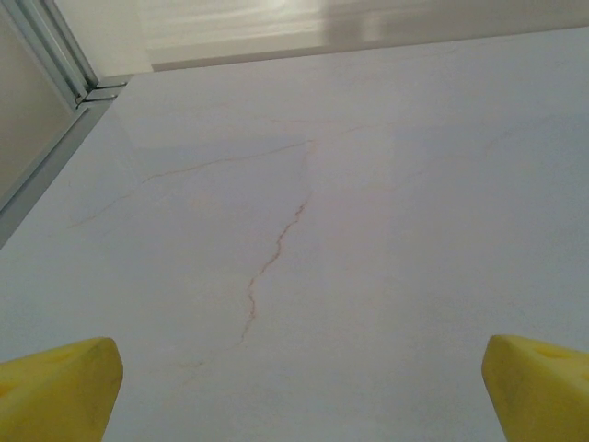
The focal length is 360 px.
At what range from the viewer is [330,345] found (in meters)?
0.168

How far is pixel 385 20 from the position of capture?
386 millimetres

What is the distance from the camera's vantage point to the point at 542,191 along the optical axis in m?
0.215

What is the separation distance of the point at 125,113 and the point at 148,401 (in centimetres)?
28.2

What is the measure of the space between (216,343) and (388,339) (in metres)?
0.082

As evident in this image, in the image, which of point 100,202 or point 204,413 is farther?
point 100,202

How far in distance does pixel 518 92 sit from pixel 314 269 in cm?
23.2

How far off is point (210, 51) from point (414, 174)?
1.008ft

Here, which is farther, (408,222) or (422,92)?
(422,92)

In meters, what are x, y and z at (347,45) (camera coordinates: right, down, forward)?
(0.059, -0.197, 0.407)

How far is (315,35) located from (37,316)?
0.369 metres

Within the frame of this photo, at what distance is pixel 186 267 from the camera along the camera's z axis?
0.211 metres

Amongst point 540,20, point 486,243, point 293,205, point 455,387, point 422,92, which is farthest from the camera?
point 540,20

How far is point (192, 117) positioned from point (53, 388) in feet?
0.952

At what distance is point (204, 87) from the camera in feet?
1.197

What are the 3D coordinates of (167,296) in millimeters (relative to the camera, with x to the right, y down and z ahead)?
(-71, 42, 199)

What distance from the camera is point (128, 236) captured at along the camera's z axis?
0.235 metres

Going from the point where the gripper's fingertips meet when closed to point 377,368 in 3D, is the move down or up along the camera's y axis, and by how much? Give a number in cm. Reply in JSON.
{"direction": "down", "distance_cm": 3.0}

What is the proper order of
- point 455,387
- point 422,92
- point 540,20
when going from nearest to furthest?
point 455,387 → point 422,92 → point 540,20

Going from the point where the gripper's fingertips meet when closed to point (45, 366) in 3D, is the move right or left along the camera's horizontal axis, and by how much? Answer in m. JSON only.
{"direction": "left", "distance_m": 0.056}

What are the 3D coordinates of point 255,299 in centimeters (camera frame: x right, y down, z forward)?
(-2.1, 4.2, 19.0)

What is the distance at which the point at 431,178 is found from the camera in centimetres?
23.4

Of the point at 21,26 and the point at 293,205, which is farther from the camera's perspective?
the point at 21,26

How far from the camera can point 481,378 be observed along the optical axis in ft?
0.492

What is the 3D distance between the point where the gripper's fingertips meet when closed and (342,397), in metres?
0.073

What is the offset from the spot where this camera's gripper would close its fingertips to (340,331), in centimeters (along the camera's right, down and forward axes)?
(2.0, 1.8, 7.9)

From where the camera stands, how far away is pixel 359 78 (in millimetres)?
336
